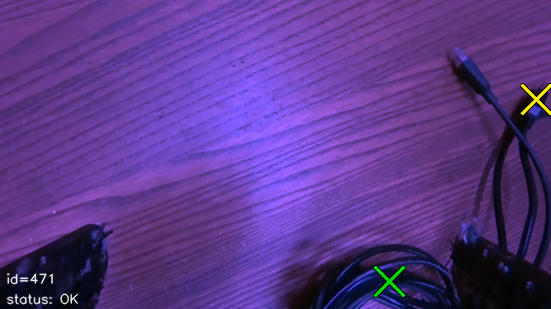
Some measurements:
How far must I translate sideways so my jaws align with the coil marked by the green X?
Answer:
66 mm to the right
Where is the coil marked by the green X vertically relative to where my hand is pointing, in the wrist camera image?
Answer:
116 mm down
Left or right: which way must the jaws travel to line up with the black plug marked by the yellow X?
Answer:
right
